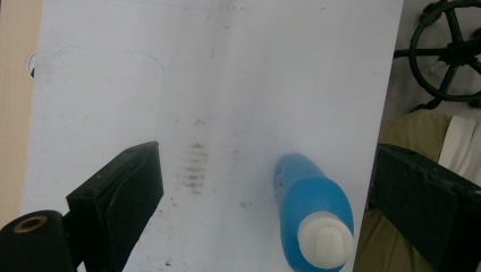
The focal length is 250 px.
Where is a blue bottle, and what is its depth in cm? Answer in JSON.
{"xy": [311, 200], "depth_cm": 17.4}
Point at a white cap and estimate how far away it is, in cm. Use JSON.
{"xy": [325, 235], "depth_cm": 14.6}
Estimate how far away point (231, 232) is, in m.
0.35
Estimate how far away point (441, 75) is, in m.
0.89
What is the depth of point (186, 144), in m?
0.35
